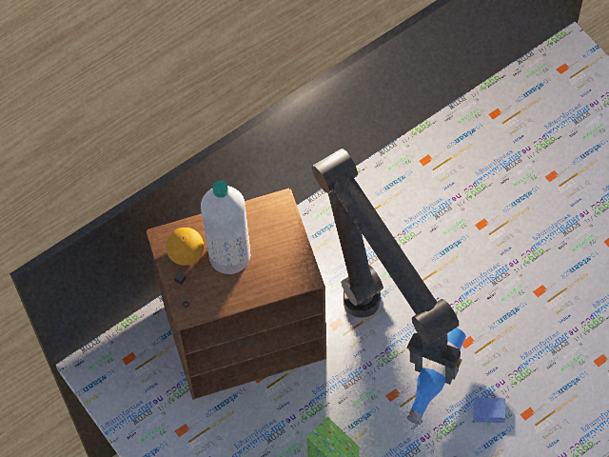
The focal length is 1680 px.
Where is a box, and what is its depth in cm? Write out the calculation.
Position in the image: (489, 409)
Endpoints: (474, 410), (504, 410)
Size in the image = 504 − 474 = 30 px
Physical size ≈ 6.8 cm
Distance from the camera = focal length × physical size / size in the image = 1680 × 6.8 / 30 = 380.8 cm
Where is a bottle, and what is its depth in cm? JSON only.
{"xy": [432, 379], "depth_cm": 368.2}
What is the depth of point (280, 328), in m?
3.759
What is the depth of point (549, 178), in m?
4.070
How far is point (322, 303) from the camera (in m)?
3.600
